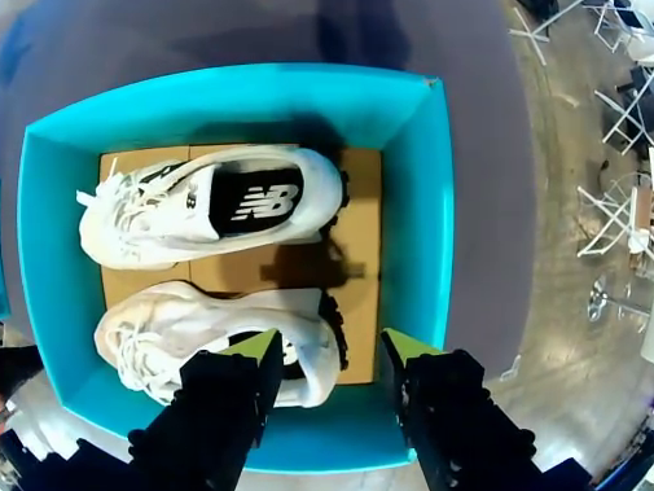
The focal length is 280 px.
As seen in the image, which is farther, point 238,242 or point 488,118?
point 488,118

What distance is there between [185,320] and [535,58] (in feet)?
6.632

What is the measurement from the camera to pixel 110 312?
0.227 metres

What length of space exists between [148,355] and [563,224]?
1.806 meters

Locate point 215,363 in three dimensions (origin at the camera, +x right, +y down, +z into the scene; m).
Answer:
(-0.039, 0.041, 0.083)

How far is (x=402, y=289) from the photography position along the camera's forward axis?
0.222 meters

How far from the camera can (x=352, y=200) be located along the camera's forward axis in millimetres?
279

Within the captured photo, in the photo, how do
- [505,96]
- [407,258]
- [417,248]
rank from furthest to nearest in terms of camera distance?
[505,96] → [407,258] → [417,248]

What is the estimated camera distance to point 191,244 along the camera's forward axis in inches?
6.89

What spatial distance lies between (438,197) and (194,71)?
6.75 inches

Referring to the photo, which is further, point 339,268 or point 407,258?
point 339,268

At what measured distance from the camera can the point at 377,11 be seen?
259mm

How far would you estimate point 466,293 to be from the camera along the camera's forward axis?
30.7 centimetres

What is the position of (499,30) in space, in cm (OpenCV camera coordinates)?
(27.6, -33.8, 26.8)

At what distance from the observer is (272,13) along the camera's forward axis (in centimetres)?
25.3

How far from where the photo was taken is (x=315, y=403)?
174 millimetres

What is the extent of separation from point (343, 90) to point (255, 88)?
0.057 metres

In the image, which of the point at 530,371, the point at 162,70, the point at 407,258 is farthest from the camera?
the point at 530,371

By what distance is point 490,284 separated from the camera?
309 mm

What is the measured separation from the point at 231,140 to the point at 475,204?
288 millimetres

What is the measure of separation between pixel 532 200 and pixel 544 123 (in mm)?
1357

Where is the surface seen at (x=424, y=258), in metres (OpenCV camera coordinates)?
(0.066, 0.009, 0.178)

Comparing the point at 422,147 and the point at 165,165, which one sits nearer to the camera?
the point at 422,147
